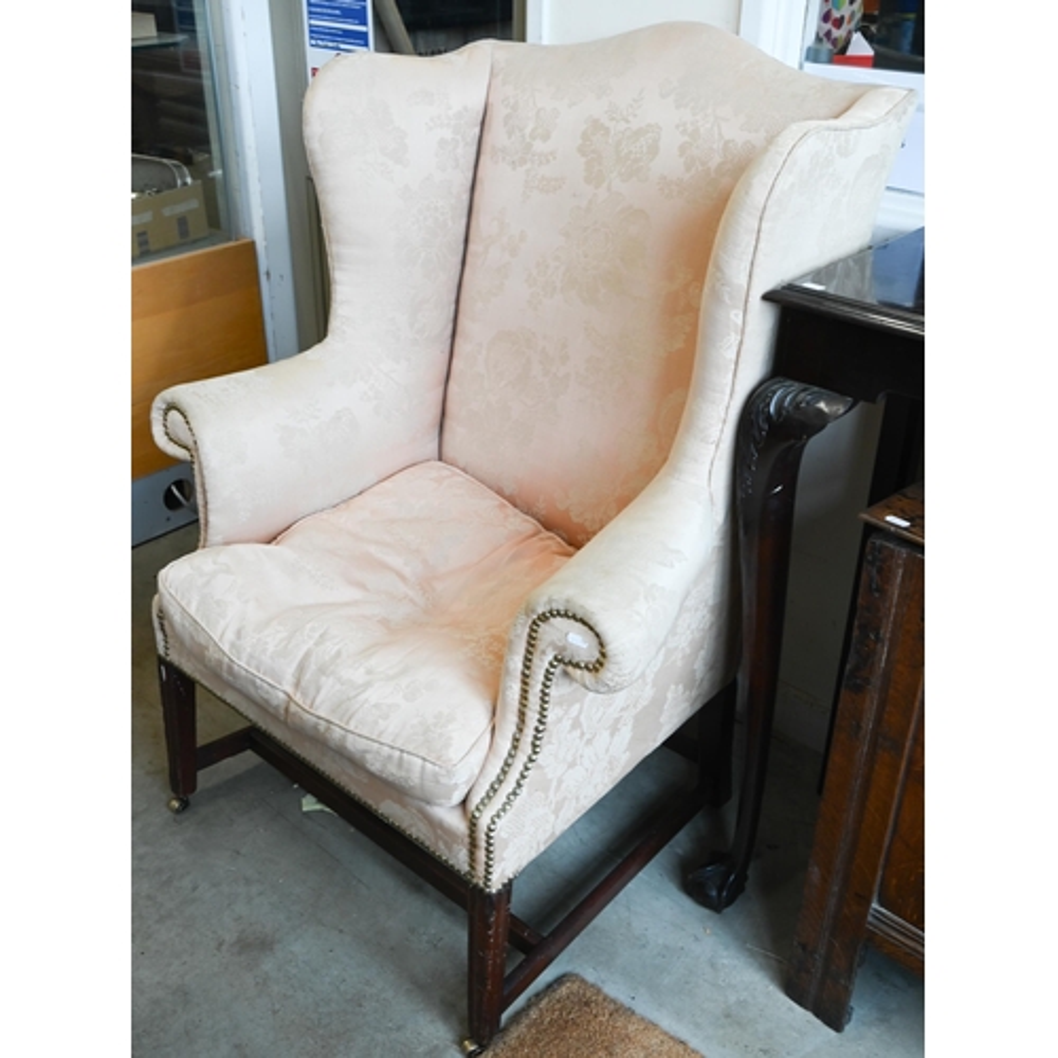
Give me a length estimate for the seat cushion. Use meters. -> About 0.54 m.
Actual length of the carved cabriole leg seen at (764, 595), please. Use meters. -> About 0.67 m.
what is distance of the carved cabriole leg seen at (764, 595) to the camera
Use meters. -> About 2.13 m.
